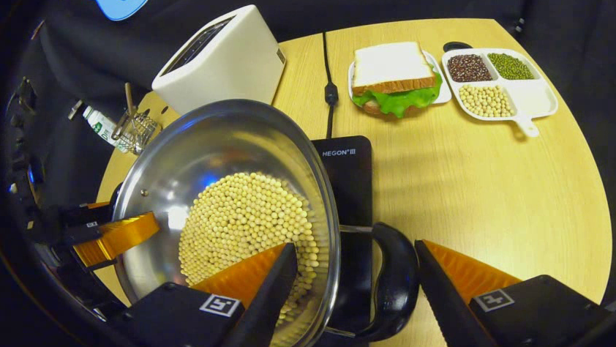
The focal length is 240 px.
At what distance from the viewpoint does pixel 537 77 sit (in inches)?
7.29

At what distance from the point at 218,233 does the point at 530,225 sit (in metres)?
0.313

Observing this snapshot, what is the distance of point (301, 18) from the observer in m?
0.532

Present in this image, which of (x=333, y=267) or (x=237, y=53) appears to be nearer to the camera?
(x=333, y=267)

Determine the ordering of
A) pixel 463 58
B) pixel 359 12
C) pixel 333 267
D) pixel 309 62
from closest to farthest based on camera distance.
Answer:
pixel 333 267 < pixel 463 58 < pixel 309 62 < pixel 359 12

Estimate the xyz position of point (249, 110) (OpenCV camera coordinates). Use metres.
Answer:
(-0.052, -0.059, 0.193)

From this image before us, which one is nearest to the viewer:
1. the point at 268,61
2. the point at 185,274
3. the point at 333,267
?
the point at 333,267

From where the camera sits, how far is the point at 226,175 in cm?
24.9

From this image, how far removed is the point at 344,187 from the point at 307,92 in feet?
0.777

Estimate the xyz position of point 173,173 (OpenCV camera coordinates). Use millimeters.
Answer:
(-163, 5, 252)

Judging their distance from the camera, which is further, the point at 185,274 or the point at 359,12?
the point at 359,12

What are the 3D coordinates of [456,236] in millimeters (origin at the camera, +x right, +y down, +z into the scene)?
(135, 73, 186)

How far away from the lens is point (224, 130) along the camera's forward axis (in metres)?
0.223

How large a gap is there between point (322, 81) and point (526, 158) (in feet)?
1.096

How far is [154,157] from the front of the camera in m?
0.238

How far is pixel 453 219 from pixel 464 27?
1.406 ft

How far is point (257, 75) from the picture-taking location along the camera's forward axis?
34.1cm

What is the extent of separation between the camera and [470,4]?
1.276 ft

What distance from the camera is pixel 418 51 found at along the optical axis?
0.256m

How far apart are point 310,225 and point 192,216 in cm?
15.0

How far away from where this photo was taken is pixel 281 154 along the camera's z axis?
0.203 meters

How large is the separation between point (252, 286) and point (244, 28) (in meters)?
0.366

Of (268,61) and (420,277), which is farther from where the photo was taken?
(268,61)
